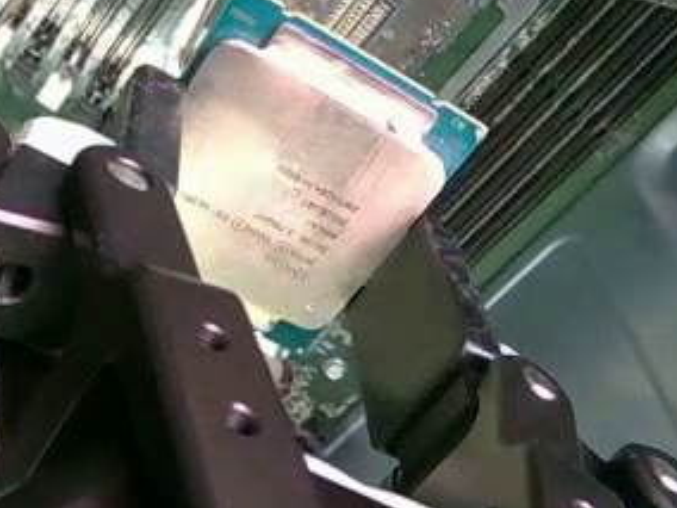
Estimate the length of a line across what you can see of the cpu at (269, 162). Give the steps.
Actual span ≈ 4.1 cm
Edges: (182, 109), (396, 240)
Span in pixels = √((396 − 182)² + (240 − 109)²) = 251 px
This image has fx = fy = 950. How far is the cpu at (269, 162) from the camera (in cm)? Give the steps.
Depth = focal length × actual span / span in pixels = 950 × 4.1 / 251 = 15.5 cm
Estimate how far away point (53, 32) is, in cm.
26.5
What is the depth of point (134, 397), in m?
0.085
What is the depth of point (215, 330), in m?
0.091
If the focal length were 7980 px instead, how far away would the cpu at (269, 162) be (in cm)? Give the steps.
Depth = focal length × actual span / span in pixels = 7980 × 4.1 / 251 = 130.4 cm
